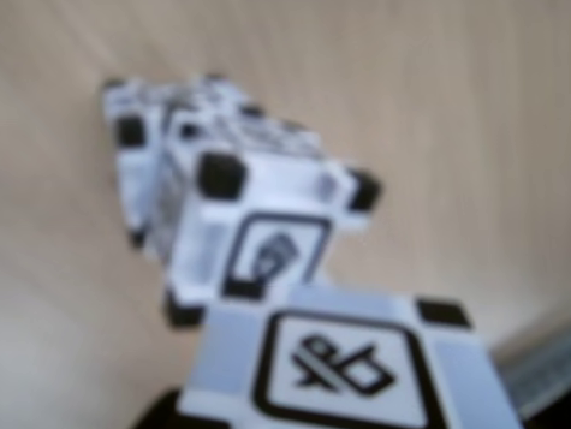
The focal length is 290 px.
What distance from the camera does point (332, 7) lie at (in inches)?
5.64

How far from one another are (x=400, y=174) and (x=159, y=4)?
0.152 m

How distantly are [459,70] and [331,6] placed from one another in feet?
0.230

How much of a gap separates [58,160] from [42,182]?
0.018 meters

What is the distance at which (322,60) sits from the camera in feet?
0.492

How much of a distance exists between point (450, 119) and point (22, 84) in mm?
226

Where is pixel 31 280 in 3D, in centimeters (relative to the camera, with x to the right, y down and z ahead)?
(-17.9, 4.7, 18.3)

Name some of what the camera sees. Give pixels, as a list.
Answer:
- held cube (345,407)

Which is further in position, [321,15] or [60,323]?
[60,323]

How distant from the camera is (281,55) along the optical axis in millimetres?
148

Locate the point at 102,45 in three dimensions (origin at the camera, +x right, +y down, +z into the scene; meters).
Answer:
(-0.093, -0.087, 0.143)

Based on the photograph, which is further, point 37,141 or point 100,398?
point 100,398

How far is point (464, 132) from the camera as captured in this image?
175 millimetres

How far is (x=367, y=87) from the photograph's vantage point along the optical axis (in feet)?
0.513

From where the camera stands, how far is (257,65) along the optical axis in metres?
0.150

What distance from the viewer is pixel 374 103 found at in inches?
6.31

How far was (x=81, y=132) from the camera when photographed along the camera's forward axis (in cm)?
15.5
